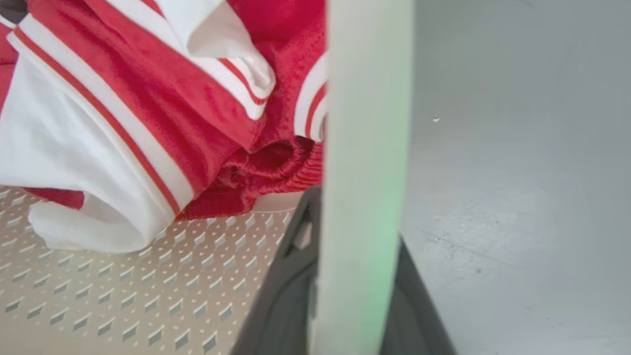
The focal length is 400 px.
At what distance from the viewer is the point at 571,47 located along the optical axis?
8.29 inches

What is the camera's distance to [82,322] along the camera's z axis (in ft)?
0.66

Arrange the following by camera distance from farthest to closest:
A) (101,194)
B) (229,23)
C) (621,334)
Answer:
(621,334)
(101,194)
(229,23)

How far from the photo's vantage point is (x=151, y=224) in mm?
218

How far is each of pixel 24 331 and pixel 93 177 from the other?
0.08 metres

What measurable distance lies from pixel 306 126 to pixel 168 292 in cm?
11.5

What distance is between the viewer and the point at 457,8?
0.706 ft

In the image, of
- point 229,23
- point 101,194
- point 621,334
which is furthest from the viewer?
point 621,334

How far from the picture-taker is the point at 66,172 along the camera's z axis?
0.680 ft

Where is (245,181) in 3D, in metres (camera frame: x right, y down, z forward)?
(-0.042, 0.002, 0.240)

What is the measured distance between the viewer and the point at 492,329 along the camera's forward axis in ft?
0.92

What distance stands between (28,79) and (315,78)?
0.14 m

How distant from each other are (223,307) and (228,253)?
0.03 m

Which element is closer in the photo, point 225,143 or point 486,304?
point 225,143

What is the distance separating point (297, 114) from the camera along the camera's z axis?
19.4 cm

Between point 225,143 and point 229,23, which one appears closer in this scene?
point 229,23

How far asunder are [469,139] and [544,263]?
0.10 meters

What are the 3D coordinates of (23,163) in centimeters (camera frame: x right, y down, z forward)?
(-15.0, -0.7, 21.0)

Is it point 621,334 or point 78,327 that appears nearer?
point 78,327

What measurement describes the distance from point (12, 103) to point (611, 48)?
0.31 m

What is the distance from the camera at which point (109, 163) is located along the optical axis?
0.670ft

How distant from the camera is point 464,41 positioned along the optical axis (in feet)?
0.72

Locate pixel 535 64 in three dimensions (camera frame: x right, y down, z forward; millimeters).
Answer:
(123, -64, 218)
